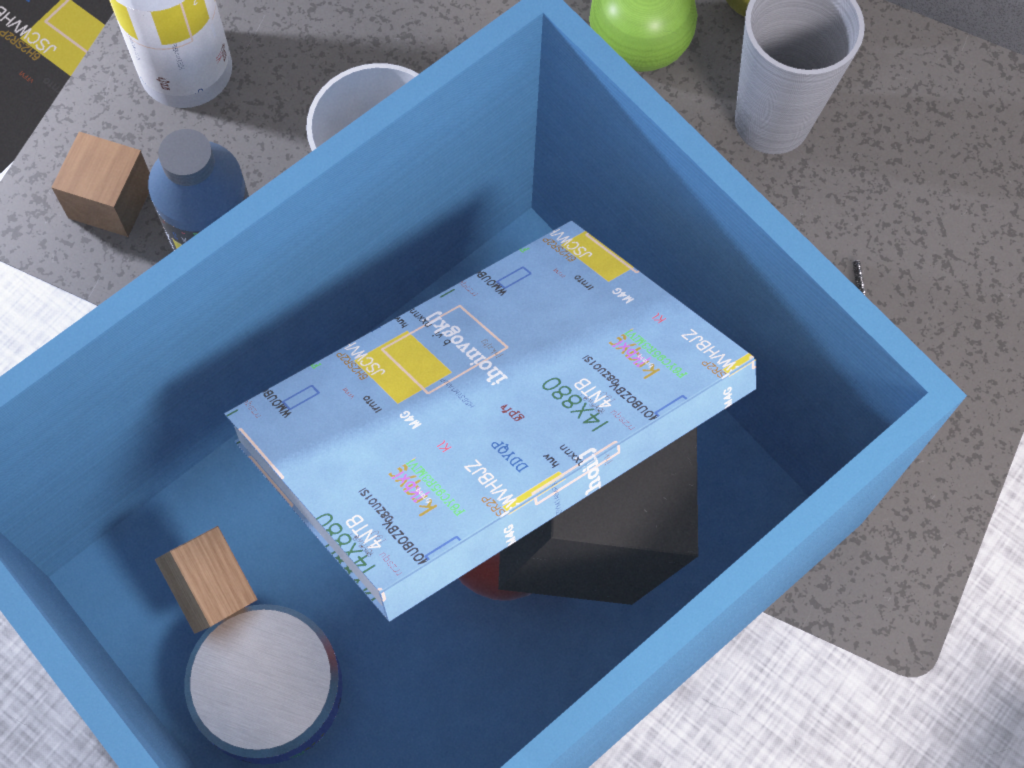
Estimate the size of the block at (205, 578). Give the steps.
Real span ≈ 4.6 cm
Edge pixels: (186, 542), (225, 616)
Span in pixels = √((225 - 186)² + (616 - 542)²) = 84 px
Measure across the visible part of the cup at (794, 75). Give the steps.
Real span ≈ 6.2 cm
Edge pixels: (740, 69), (839, 80)
Span in pixels = √((839 - 740)² + (80 - 69)²) = 100 px
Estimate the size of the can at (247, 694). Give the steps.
Real span ≈ 8.3 cm
Edge pixels: (196, 724), (331, 647)
Span in pixels = √((331 - 196)² + (724 - 647)²) = 155 px
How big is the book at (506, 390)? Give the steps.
Real span ≈ 21.6 cm
Edge pixels: (302, 520), (664, 290)
Span in pixels = √((664 - 302)² + (520 - 290)²) = 429 px
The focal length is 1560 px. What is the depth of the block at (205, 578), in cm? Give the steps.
Distance = focal length × real span / span in pixels = 1560 × 4.6 / 84 = 85.4 cm
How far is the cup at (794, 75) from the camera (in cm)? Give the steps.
Distance = focal length × real span / span in pixels = 1560 × 6.2 / 100 = 96.7 cm
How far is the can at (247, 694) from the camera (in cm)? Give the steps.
Distance = focal length × real span / span in pixels = 1560 × 8.3 / 155 = 83.5 cm
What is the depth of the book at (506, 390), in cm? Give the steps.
Distance = focal length × real span / span in pixels = 1560 × 21.6 / 429 = 78.5 cm
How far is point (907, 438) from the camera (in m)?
0.72
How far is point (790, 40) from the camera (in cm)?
99.4
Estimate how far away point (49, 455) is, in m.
0.80
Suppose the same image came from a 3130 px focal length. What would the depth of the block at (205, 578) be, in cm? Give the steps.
Distance = focal length × real span / span in pixels = 3130 × 4.6 / 84 = 171.4 cm
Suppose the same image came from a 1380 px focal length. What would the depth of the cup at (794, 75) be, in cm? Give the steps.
Distance = focal length × real span / span in pixels = 1380 × 6.2 / 100 = 85.6 cm
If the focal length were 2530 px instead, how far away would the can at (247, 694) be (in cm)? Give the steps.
Distance = focal length × real span / span in pixels = 2530 × 8.3 / 155 = 135.5 cm
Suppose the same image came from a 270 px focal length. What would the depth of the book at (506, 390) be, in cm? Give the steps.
Distance = focal length × real span / span in pixels = 270 × 21.6 / 429 = 13.6 cm
